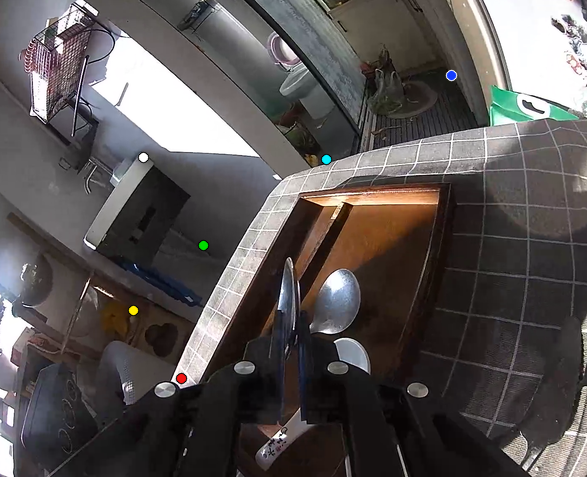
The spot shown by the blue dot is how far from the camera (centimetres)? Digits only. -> 112.6
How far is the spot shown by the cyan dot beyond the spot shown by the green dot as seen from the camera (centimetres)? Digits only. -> 27.7
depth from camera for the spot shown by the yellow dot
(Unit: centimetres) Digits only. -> 103.6
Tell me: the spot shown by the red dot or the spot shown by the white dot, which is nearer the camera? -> spot shown by the red dot
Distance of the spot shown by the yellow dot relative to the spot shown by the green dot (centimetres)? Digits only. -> 48.5
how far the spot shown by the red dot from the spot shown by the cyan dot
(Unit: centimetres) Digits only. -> 143.3
